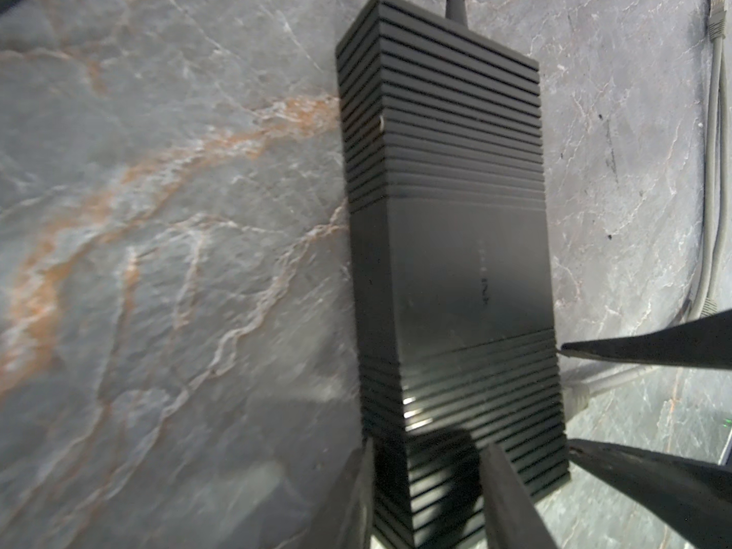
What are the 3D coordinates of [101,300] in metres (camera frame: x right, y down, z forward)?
(-0.056, 0.005, 0.086)

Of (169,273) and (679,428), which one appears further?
(679,428)

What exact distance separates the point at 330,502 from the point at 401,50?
0.336ft

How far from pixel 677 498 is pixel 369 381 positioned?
9.5 cm

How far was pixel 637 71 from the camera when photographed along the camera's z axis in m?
0.206

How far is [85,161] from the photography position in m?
0.086

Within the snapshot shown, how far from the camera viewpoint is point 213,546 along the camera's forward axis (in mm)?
92

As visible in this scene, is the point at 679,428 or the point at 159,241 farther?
the point at 679,428

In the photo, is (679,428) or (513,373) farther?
(679,428)

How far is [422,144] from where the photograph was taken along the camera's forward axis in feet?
0.304

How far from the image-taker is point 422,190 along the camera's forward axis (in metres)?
0.092

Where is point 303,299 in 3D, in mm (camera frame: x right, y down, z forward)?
(-17, 7, 104)

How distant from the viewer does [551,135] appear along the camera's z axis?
160 mm

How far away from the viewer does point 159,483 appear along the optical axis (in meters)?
0.088

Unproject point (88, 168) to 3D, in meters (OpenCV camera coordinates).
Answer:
(-0.059, -0.022, 0.086)

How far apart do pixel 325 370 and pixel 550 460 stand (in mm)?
77

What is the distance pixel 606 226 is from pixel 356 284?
0.159 meters

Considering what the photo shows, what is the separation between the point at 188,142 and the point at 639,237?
238 mm

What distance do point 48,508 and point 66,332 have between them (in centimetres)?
3.3

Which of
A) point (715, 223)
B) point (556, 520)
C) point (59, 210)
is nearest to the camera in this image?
point (59, 210)

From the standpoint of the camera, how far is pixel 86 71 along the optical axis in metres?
0.087

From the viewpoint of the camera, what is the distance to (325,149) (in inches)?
4.29

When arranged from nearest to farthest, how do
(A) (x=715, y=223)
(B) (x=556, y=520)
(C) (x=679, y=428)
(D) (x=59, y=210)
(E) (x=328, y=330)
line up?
(D) (x=59, y=210) → (E) (x=328, y=330) → (B) (x=556, y=520) → (C) (x=679, y=428) → (A) (x=715, y=223)
